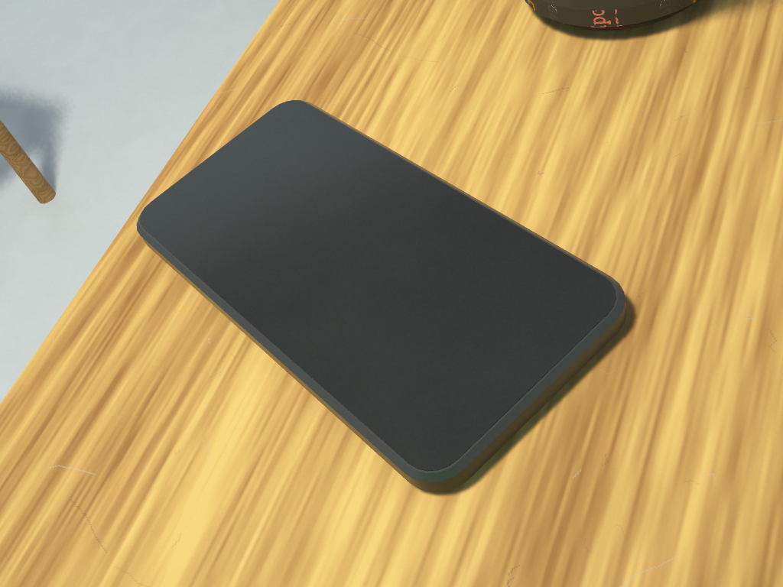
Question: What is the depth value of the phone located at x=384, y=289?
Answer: Close to 9.9 inches.

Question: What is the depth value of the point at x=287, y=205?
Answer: Close to 11.1 inches.

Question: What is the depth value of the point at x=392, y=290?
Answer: Close to 9.8 inches.

